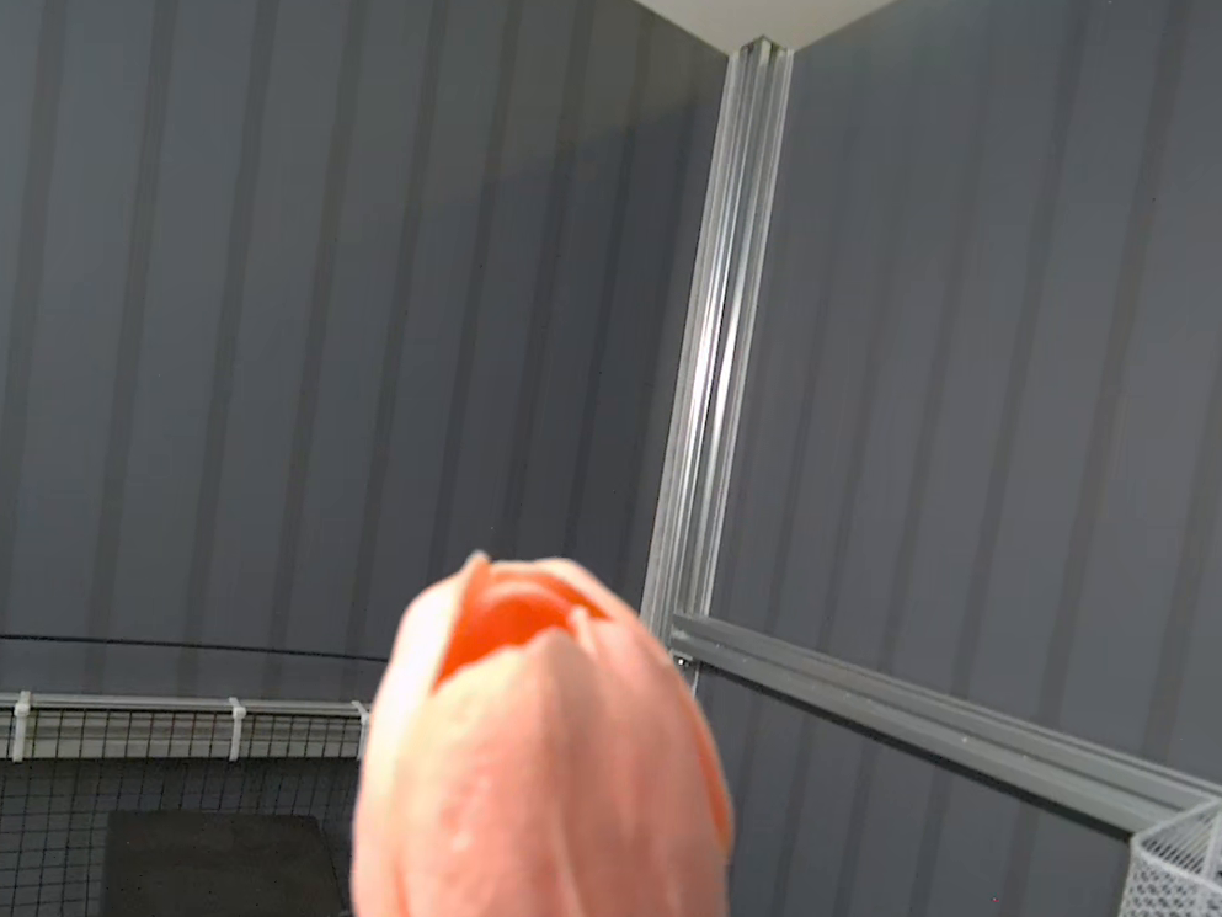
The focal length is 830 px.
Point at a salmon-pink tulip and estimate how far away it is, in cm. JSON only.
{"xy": [542, 794], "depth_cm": 7.0}
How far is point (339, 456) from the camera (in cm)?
59.6
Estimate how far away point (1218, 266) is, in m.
0.43
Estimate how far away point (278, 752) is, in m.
0.58
